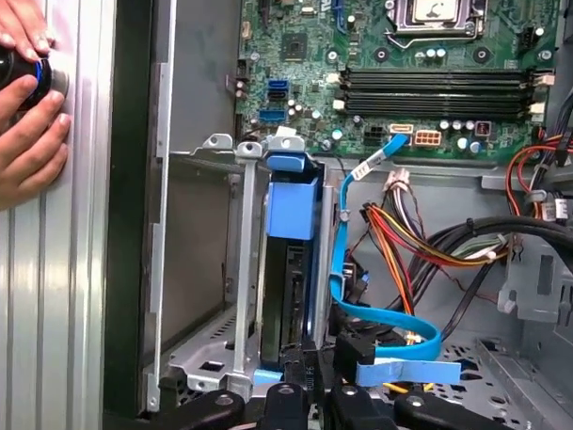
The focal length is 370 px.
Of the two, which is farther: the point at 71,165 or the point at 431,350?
the point at 71,165

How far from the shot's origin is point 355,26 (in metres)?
0.307

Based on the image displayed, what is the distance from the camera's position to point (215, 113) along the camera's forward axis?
0.295 m

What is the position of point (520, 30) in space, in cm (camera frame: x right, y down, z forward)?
(17.8, -14.0, 28.3)

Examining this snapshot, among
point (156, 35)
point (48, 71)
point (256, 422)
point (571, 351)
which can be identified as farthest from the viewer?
point (48, 71)

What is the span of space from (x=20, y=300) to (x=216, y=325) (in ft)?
0.916

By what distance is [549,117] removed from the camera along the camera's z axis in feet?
0.931

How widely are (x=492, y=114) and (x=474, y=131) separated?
0.055ft

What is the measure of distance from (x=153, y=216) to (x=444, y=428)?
14.7 cm

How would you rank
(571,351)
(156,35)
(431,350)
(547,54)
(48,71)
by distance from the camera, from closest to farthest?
(431,350) → (156,35) → (571,351) → (547,54) → (48,71)

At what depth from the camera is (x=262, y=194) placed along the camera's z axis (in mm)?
192

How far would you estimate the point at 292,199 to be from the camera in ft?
0.583

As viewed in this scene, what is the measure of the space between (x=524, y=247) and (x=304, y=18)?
24.7 cm

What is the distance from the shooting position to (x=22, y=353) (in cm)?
40.3

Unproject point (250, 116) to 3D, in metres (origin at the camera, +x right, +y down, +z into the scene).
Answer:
(-0.031, -0.086, 0.325)

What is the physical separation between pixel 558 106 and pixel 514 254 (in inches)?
4.98

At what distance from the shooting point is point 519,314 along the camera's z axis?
25.0cm

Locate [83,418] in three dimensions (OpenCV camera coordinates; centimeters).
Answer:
(-22.0, 22.0, 39.2)

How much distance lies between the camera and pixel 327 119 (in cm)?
31.3

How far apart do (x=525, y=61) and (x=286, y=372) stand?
29.2cm

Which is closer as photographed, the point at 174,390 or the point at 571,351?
the point at 174,390

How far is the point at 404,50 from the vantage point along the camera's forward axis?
0.299 m
